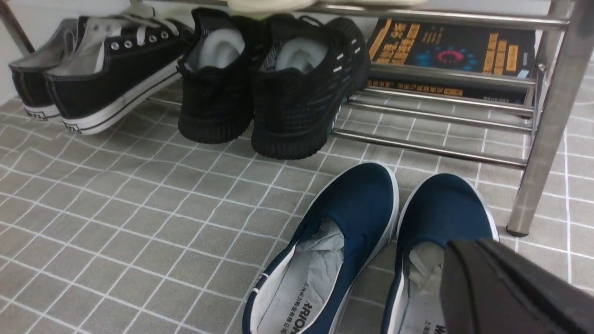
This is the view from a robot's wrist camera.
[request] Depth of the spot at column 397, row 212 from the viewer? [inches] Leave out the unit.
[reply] 18.2
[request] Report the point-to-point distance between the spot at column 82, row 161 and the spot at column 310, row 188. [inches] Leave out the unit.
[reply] 14.3
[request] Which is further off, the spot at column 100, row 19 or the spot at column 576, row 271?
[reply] spot at column 100, row 19
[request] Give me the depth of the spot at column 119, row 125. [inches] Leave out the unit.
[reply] 27.7
